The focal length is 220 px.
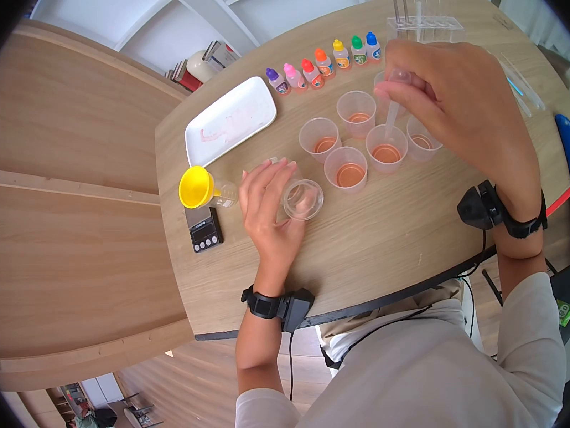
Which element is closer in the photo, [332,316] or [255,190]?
[255,190]

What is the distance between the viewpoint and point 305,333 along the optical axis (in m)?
0.905

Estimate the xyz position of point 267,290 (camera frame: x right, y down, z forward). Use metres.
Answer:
(-0.024, 0.102, 0.281)

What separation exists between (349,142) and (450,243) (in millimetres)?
218

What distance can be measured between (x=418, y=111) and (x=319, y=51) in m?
0.269

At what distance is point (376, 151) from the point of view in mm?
297

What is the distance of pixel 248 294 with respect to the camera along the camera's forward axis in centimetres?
29.4

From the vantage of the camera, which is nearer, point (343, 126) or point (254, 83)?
point (343, 126)

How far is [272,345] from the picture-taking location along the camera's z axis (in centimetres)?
30.3

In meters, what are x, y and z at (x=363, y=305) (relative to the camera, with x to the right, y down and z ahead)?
(0.116, 0.136, 0.289)

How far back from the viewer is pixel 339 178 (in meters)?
0.316

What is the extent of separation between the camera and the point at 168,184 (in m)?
0.475

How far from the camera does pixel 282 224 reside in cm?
25.5

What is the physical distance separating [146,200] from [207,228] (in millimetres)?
413

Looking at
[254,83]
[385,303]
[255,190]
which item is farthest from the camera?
[254,83]

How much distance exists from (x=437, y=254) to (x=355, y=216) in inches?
5.37

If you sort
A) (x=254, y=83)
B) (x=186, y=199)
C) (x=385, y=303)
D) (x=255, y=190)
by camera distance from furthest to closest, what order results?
(x=254, y=83) → (x=186, y=199) → (x=385, y=303) → (x=255, y=190)

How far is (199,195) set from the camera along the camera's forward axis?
0.307 m

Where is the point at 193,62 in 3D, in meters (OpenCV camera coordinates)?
(-0.609, -1.000, 1.098)

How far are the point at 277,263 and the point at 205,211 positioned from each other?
20.2 centimetres

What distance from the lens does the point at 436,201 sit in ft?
0.849

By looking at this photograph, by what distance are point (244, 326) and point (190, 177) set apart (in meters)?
0.243

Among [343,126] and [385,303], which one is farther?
[343,126]
